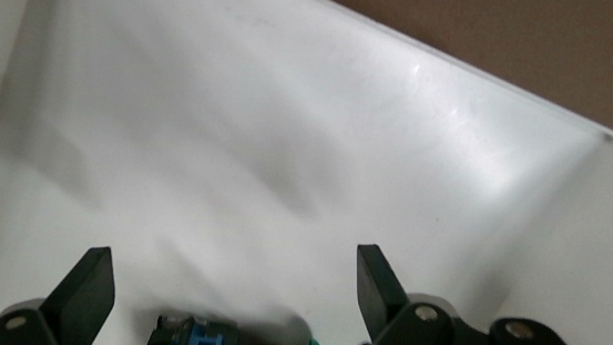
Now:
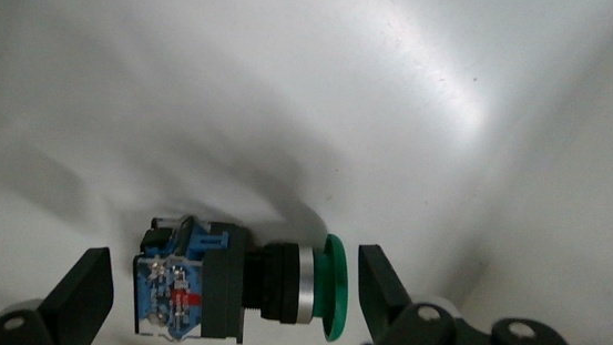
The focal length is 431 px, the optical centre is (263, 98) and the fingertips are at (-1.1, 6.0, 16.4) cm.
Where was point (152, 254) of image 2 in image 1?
out of view
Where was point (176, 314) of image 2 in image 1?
out of view
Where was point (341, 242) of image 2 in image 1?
out of view
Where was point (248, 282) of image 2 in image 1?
out of view
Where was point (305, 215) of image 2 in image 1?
[293, 321]
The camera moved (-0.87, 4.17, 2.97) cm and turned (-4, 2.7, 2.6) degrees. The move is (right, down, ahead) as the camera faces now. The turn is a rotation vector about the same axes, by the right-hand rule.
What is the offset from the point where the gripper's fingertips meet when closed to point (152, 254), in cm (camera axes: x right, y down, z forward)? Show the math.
Same point in image 1: out of view, so can't triangulate
Estimated depth ~ 15.6 cm
Right of the camera = (x - centre x) * depth / focal length = (152 - 263) * 15.6 / 431 = -4.0 cm
Down from the camera = (y - centre y) * depth / focal length = (254 - 98) * 15.6 / 431 = 5.6 cm
From the fingertips = (right, down, depth) - fingertips = (-4.0, 5.6, 15.6) - (-1.1, 6.0, 16.4) = (-2.9, -0.4, -0.8) cm
If I closed now, would that point be between the fingertips? maybe
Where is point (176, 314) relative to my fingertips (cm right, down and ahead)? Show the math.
Same point in image 1: out of view, so can't triangulate
Estimated depth ~ 15.4 cm
Right of the camera = (x - centre x) * depth / focal length = (176 - 263) * 15.4 / 431 = -3.1 cm
Down from the camera = (y - centre y) * depth / focal length = (314 - 98) * 15.4 / 431 = 7.7 cm
From the fingertips = (right, down, depth) - fingertips = (-3.1, 7.7, 15.4) - (-1.1, 6.0, 16.4) = (-2.0, 1.7, -1.0) cm
If I closed now, would that point be between the fingertips? maybe
